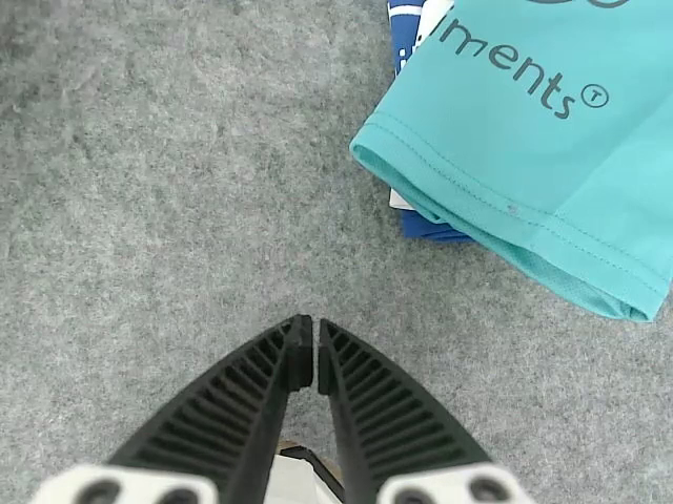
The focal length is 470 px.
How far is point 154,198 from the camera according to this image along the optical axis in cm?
24.0

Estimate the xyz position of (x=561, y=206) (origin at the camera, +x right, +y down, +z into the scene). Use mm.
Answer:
(83, -18, 185)

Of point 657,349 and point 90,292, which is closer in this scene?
point 90,292

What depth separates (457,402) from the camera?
0.837ft

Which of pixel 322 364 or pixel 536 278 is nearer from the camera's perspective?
pixel 322 364

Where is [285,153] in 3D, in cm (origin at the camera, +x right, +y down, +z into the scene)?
(-3.2, -5.2, 24.7)

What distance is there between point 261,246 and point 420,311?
0.298 feet

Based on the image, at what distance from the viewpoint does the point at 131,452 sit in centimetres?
8.0

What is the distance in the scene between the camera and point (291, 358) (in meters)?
0.120

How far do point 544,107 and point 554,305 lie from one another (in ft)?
0.376

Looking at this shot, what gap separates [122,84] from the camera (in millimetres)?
239

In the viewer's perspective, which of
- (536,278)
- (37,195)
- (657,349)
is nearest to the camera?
(536,278)

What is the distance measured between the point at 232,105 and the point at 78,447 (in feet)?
0.614

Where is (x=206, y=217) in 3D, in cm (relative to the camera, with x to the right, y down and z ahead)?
(-7.2, -1.8, 24.2)

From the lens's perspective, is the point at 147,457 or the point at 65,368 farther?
the point at 65,368

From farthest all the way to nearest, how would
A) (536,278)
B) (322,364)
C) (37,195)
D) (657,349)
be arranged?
(657,349)
(37,195)
(536,278)
(322,364)

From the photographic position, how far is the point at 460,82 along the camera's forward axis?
0.649ft

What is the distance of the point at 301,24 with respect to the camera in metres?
0.249

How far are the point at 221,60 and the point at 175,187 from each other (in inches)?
2.75

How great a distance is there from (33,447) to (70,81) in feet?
0.596

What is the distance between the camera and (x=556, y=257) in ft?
0.590

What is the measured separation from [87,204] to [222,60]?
0.326ft

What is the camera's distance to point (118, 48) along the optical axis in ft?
0.785
